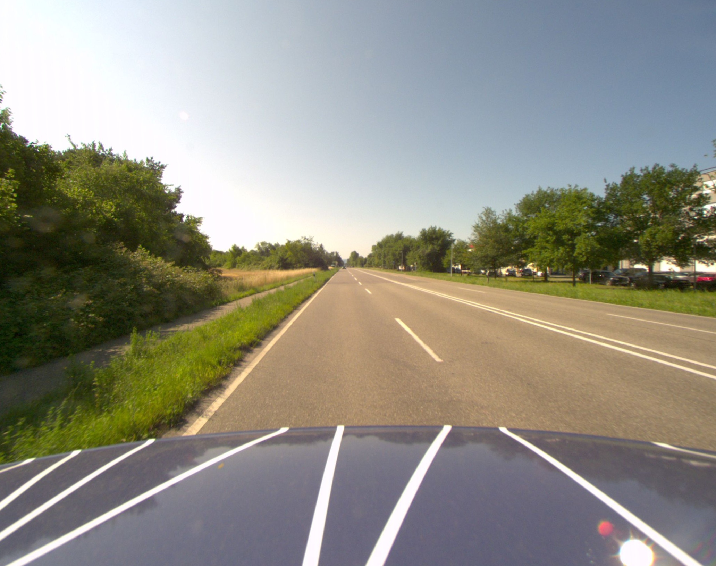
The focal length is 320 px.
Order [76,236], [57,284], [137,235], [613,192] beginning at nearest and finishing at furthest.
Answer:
[57,284] < [76,236] < [137,235] < [613,192]

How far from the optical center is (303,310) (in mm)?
11897

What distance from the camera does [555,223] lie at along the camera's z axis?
28.6 m

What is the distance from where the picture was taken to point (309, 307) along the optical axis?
12.5 metres

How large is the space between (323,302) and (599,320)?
31.9 ft

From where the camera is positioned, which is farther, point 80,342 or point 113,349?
point 113,349

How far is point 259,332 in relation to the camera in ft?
23.1

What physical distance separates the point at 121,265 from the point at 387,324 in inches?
353

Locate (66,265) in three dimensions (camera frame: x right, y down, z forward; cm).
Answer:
(-947, -58, 968)

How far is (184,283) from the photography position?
36.3 feet

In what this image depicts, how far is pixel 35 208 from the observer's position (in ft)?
32.9

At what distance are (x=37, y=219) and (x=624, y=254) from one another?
143 ft

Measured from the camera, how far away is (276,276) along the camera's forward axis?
30.8 m

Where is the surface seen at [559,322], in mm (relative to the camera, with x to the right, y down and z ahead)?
(5654, 1103, 9339)

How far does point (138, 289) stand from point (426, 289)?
16.6 m

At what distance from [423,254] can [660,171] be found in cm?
4565

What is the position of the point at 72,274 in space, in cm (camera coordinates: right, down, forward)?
(-916, -29, 959)

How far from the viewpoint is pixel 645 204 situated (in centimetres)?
2978

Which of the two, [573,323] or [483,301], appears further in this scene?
[483,301]

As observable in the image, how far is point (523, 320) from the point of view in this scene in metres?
9.59

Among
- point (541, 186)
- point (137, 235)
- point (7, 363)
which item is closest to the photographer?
point (7, 363)

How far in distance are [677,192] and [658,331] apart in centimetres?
3113

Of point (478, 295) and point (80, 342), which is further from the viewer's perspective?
point (478, 295)
